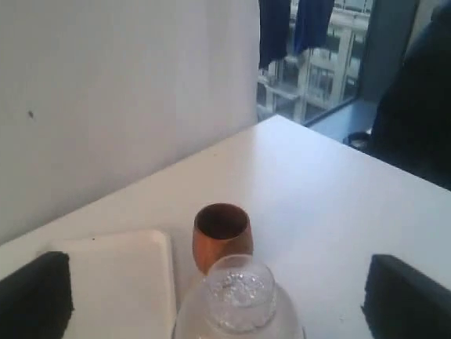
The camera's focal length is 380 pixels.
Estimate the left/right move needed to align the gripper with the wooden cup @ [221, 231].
Right 1.1cm.
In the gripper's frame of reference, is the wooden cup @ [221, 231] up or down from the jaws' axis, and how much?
Down 17.6cm.
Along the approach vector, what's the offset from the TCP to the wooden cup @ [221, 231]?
33.7cm.
